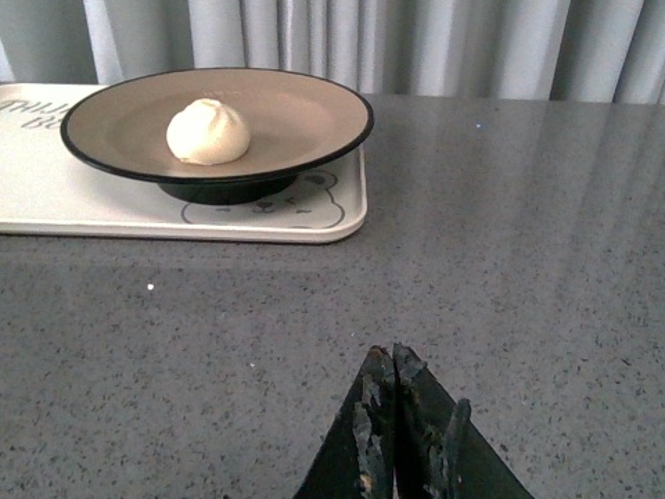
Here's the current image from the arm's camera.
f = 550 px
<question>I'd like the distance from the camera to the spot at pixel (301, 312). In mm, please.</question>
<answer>Depth: 304 mm.</answer>
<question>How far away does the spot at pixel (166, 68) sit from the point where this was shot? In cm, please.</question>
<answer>Somewhere near 64.4 cm.</answer>
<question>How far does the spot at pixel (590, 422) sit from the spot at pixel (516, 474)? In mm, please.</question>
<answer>Roughly 49 mm in a straight line.</answer>
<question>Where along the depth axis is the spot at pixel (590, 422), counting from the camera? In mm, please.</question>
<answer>Around 246 mm.</answer>
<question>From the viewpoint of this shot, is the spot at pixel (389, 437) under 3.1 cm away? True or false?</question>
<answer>False.</answer>
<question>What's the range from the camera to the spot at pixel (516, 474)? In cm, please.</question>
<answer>It's about 22.3 cm away.</answer>
